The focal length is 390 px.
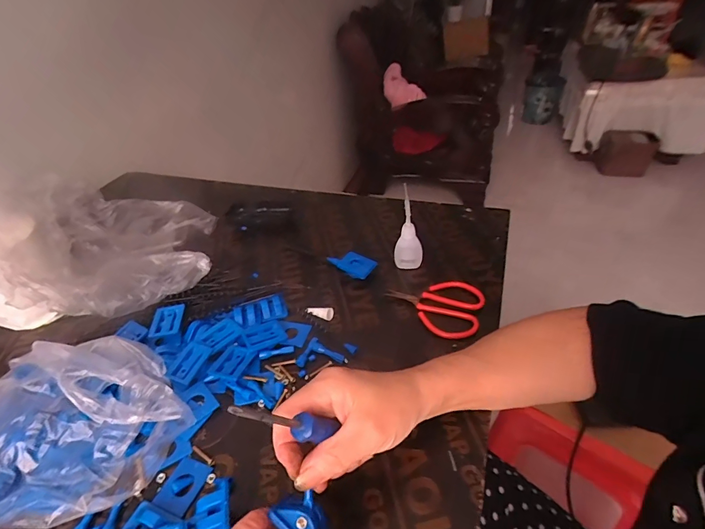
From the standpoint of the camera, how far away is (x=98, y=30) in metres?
1.482

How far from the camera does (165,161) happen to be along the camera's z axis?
205.6 centimetres

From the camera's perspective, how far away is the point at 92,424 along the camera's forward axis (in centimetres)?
33.6

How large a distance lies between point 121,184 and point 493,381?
861 millimetres

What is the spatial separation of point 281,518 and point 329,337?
202mm

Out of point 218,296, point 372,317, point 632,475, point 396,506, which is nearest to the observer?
point 396,506

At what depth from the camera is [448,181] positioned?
192.3cm

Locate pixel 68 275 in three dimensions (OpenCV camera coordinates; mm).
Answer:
(-344, 13, 468)

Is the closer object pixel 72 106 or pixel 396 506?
pixel 396 506

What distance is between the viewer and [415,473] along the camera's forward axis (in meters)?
0.319

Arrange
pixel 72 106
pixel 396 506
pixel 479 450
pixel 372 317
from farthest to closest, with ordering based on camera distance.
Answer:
pixel 72 106 → pixel 372 317 → pixel 479 450 → pixel 396 506

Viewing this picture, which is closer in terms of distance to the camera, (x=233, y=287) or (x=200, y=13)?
(x=233, y=287)

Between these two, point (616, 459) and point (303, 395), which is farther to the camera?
point (616, 459)

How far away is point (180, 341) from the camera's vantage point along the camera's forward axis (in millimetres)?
444

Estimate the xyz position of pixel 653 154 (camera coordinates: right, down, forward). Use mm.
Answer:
(1576, -576, 2026)

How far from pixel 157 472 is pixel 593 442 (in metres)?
0.658

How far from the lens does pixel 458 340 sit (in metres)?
0.420

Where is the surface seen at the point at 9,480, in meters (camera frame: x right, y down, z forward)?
(-0.273, 0.173, 0.309)

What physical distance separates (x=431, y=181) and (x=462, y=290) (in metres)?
1.590

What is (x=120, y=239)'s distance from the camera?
1.860 ft

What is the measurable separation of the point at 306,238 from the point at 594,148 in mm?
2116

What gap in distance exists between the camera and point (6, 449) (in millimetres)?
319

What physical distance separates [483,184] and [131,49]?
1607 millimetres
